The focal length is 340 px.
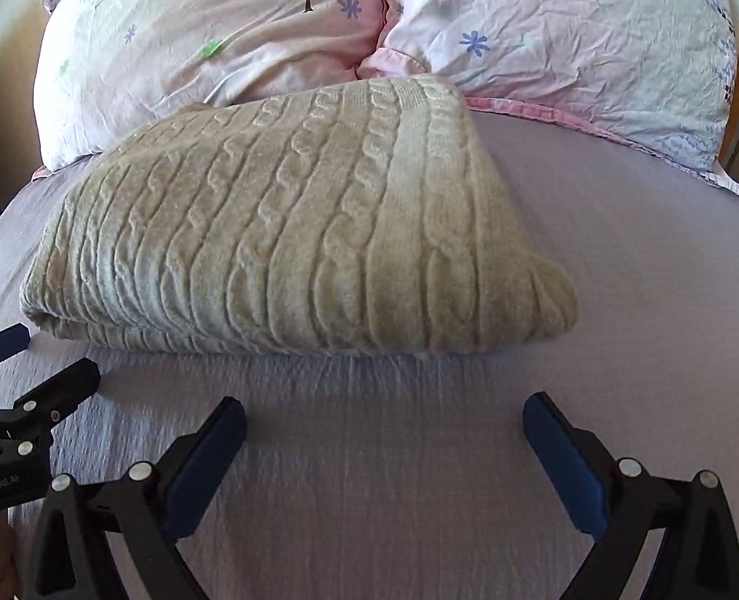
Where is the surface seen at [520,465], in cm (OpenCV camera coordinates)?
(5.1, 5.7, 9.6)

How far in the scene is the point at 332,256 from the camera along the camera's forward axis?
0.077 m

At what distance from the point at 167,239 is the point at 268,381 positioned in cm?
6.3

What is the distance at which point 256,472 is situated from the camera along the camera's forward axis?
0.325ft

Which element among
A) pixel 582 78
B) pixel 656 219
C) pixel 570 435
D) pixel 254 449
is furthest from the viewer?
pixel 582 78

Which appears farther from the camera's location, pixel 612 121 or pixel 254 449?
pixel 612 121

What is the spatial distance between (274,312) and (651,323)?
172mm

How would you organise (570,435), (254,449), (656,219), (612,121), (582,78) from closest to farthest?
(570,435), (254,449), (656,219), (582,78), (612,121)

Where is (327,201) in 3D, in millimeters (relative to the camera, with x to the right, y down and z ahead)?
(-12, -27, 88)

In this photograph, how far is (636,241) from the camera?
0.159 meters

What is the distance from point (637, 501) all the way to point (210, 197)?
0.140 m

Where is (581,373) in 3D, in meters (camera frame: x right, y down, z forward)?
(0.086, 0.030, 0.114)

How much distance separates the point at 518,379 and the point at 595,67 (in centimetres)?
27.5

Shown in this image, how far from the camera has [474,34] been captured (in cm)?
19.8

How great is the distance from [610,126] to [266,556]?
39.9cm

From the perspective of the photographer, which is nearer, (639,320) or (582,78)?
(639,320)

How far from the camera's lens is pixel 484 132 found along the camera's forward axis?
23.2cm

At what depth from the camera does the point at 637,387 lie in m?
0.107

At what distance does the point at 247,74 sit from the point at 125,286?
0.245 metres

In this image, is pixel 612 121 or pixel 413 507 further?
pixel 612 121

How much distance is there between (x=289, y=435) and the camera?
107 millimetres

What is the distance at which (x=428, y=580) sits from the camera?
7.5 cm

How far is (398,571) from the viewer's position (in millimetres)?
78
